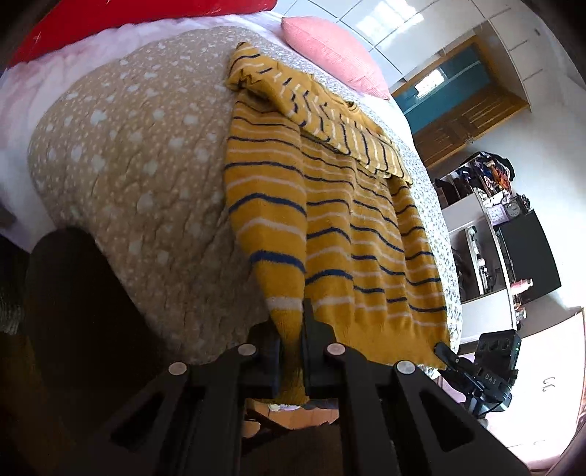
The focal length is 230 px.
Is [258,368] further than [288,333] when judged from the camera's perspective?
No

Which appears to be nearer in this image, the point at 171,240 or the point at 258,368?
the point at 258,368

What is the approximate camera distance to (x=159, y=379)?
0.06m

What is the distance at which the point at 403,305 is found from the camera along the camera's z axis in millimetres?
218

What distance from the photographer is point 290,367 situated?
0.09 meters

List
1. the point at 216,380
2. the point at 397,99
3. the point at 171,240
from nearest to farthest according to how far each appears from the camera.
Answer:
the point at 216,380 < the point at 171,240 < the point at 397,99

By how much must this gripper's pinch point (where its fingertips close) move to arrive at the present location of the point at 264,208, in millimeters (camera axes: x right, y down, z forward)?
(-17, -59, 12)

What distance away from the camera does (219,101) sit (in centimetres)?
20.9

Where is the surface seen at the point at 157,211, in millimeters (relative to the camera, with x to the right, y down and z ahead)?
(-92, -24, 134)

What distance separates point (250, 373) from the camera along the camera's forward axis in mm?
70

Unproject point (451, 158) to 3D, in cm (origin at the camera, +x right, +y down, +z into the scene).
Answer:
(191.6, -104.5, 205.1)

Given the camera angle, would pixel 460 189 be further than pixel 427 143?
No

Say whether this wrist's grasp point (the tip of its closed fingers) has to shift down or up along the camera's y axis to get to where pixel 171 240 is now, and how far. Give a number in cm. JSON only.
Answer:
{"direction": "up", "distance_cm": 3.9}

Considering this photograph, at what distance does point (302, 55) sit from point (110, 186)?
0.67 meters

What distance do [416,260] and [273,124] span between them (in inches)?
9.96

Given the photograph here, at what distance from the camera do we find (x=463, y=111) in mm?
2017

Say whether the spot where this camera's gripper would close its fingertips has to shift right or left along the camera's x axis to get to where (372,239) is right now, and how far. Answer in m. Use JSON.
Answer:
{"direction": "right", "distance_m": 0.092}

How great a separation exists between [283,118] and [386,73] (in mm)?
2295

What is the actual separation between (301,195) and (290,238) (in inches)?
1.82

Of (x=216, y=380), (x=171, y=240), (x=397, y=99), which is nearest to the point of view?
(x=216, y=380)

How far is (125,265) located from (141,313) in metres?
0.03

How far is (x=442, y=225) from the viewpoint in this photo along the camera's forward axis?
0.55 m

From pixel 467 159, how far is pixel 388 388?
285.1cm

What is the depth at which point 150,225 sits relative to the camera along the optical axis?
0.13 metres

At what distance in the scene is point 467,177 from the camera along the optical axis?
179.3 cm

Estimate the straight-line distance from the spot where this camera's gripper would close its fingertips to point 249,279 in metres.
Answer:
0.04

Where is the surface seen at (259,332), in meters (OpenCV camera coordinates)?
(-0.014, 0.037, 0.091)
